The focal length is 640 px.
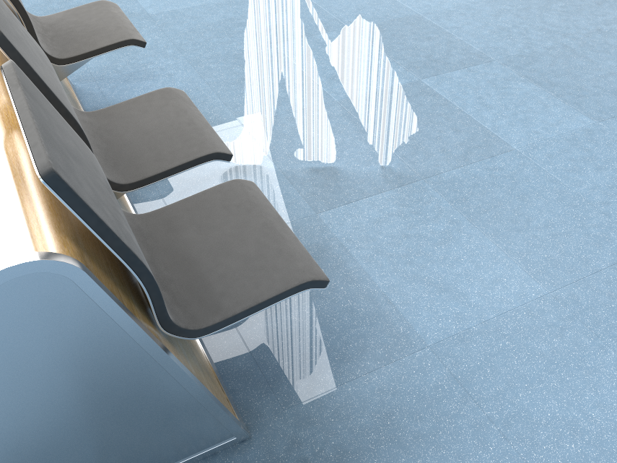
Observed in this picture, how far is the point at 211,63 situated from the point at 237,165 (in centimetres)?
99

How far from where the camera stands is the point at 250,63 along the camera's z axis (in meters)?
2.42

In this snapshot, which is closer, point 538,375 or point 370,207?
point 538,375

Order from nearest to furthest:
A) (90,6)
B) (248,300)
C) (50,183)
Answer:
1. (50,183)
2. (248,300)
3. (90,6)

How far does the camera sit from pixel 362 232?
2.36 metres

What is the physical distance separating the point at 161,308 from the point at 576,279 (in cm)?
145

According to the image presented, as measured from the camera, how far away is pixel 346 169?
2.68 meters

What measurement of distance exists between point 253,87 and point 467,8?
84.6 inches

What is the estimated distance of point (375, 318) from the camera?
203 cm

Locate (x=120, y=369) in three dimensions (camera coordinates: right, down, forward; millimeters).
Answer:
(-392, 288, 1345)

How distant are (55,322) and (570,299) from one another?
161 cm

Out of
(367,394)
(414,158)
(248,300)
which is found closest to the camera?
(248,300)

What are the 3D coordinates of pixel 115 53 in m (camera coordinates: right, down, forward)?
(-1.05, -0.96, 3.54)

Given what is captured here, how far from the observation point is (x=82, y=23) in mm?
2851

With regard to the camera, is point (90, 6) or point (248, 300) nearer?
point (248, 300)

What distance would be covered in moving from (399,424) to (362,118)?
128cm

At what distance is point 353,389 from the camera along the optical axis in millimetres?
1825

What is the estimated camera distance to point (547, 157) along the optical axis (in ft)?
8.99

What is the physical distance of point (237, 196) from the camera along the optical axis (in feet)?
6.08

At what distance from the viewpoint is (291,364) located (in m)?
1.90

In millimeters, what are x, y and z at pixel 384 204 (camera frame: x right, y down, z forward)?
(296, -104, 2490)

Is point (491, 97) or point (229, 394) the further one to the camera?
point (491, 97)

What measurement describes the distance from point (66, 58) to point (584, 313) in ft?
7.14
